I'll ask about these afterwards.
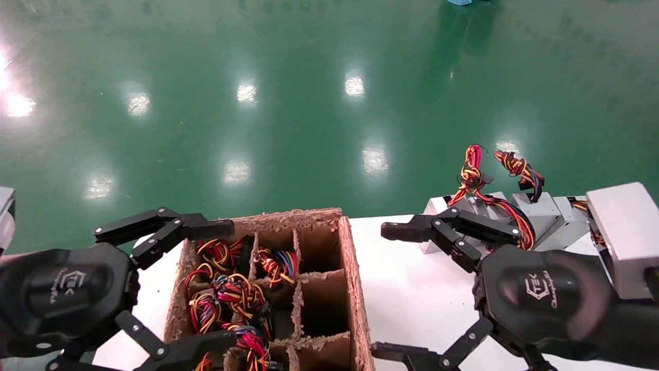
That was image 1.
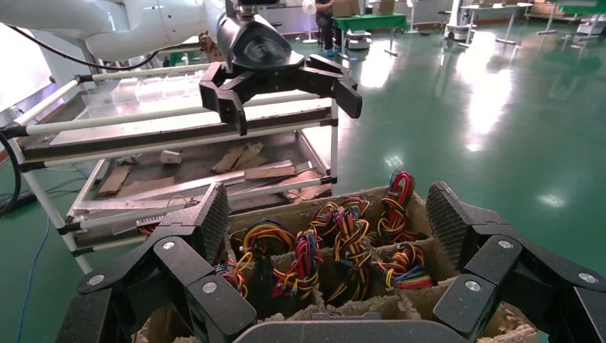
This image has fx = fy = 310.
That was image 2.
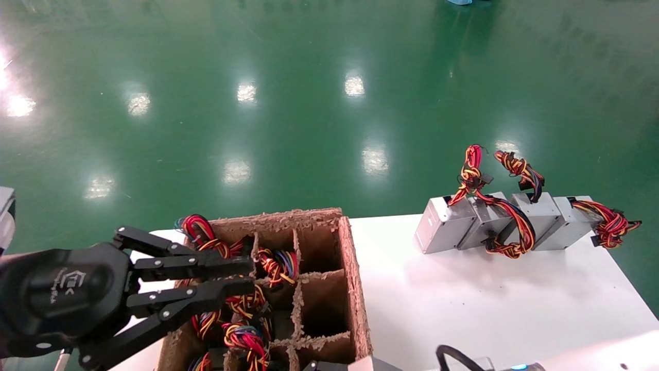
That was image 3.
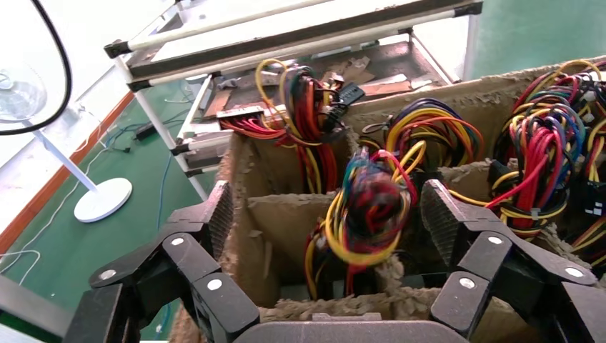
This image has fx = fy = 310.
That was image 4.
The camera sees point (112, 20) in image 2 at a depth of 0.43 m.
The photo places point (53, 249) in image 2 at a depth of 1.83 m.
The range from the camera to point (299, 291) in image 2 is 0.37 m.
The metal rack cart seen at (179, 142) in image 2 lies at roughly 1.08 m from the camera.
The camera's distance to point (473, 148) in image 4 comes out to 0.24 m.
